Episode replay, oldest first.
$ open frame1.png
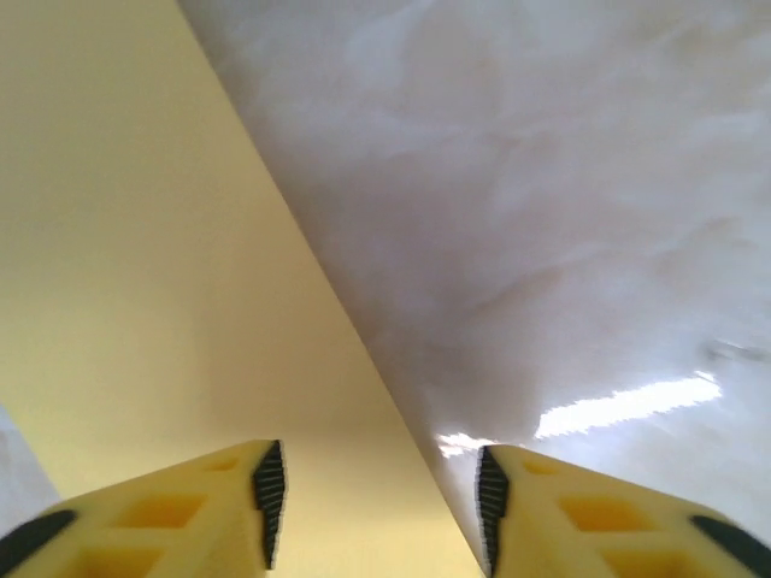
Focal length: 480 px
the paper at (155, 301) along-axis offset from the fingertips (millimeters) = 36
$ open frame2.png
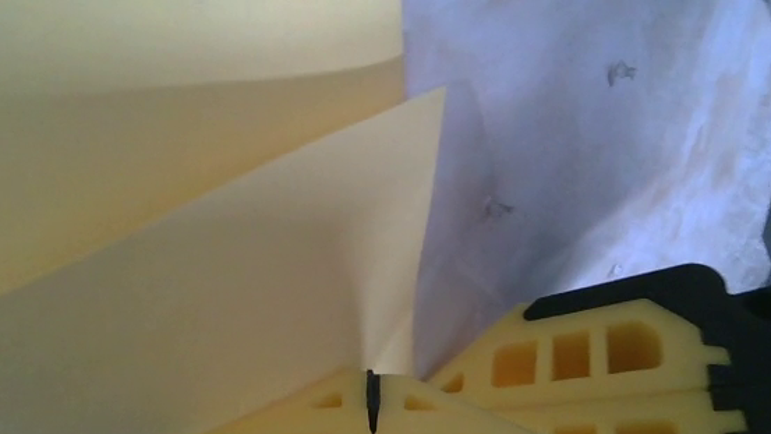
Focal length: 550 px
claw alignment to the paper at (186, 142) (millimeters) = left: 24 / up: 48
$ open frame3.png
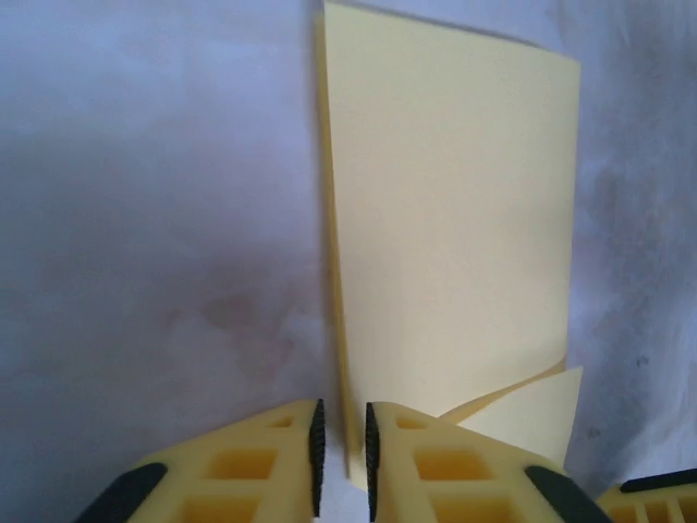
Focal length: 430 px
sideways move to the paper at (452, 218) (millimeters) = right: 29
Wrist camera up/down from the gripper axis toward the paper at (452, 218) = up
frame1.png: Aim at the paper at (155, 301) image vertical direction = up
